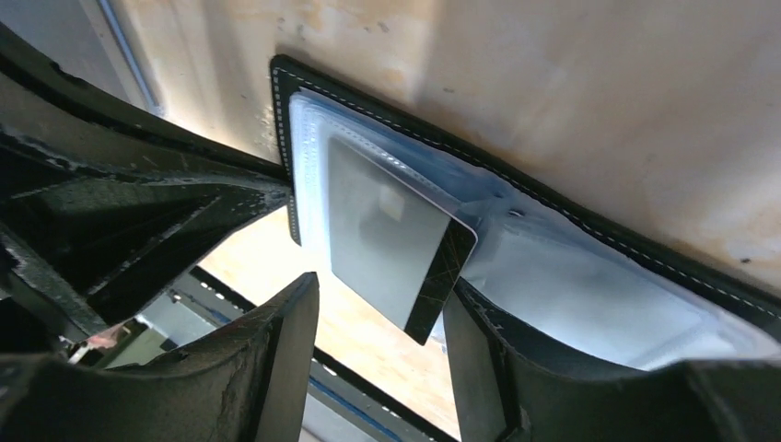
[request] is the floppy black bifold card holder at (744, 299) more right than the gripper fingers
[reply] Yes
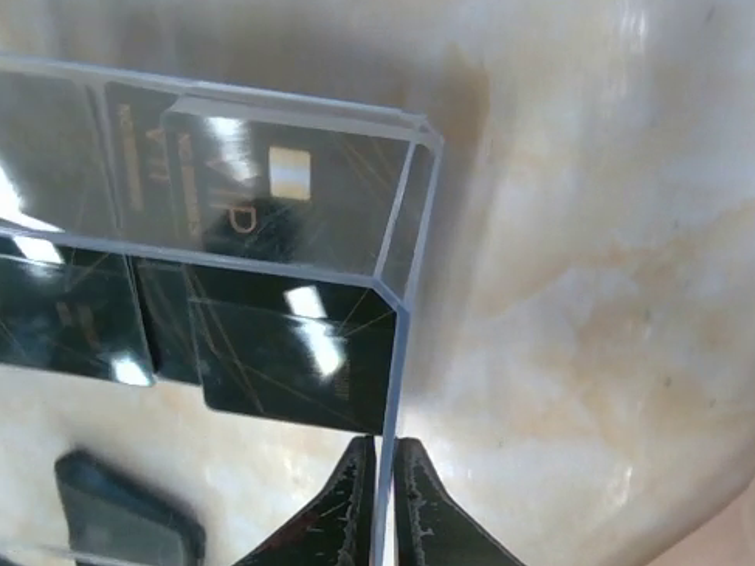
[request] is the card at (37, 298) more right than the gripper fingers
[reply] No
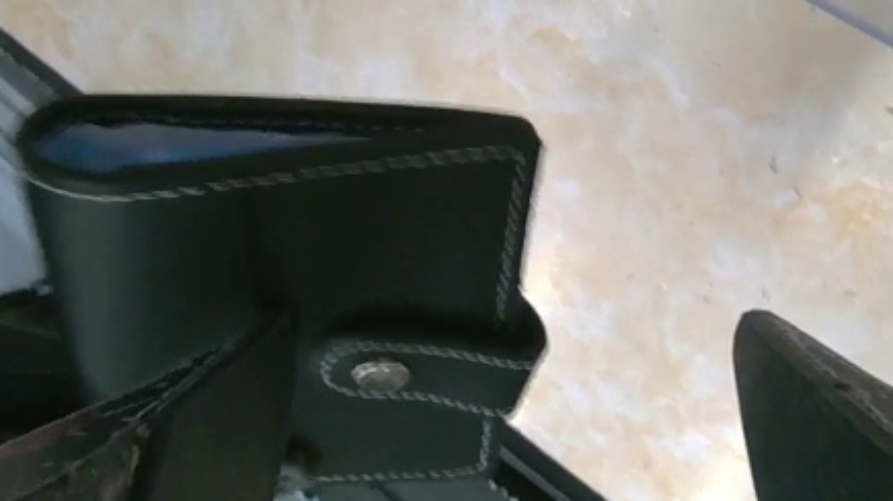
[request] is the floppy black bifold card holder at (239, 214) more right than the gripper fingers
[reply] No
